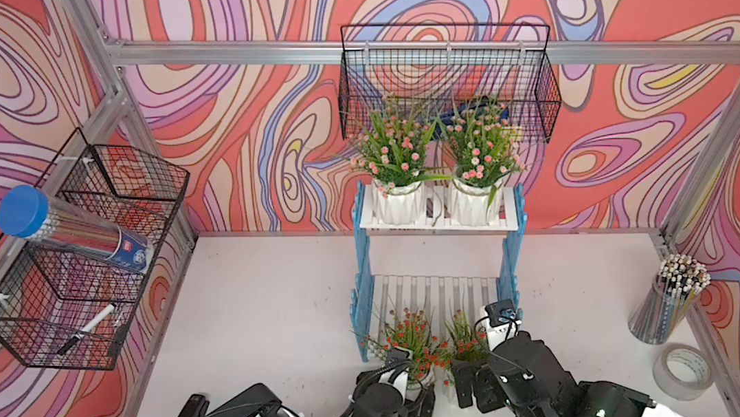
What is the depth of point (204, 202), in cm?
118.6
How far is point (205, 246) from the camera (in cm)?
124.5
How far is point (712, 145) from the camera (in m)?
1.069
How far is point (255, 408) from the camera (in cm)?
52.8
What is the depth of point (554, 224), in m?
1.261
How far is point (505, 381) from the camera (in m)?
0.552
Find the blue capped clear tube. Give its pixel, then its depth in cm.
(43, 217), 63.9 cm
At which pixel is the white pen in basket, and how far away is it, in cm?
(75, 339), 72.5 cm
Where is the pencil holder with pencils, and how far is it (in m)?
(679, 281), 0.902 m
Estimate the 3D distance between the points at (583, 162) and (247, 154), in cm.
74.2
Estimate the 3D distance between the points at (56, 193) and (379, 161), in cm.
48.4
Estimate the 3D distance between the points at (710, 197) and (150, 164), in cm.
113.8
